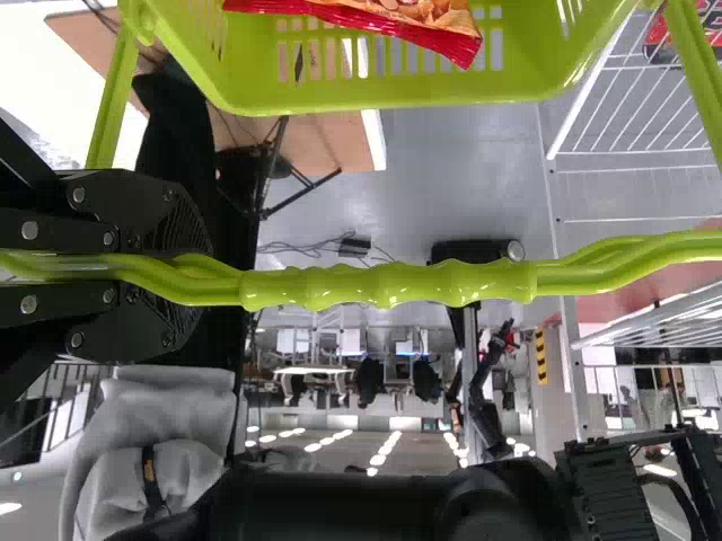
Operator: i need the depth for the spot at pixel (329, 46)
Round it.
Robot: Around 33 cm
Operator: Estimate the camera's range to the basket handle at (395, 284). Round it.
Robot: Around 15 cm
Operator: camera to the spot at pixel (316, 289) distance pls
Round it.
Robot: Around 15 cm
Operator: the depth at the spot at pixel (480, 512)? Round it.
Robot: Around 26 cm
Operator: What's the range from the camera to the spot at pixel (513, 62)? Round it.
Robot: Around 31 cm
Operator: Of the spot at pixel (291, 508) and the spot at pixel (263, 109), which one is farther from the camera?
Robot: The spot at pixel (263, 109)
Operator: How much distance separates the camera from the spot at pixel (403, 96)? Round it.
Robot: Around 32 cm
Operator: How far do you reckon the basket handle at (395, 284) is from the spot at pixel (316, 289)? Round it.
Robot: Around 3 cm
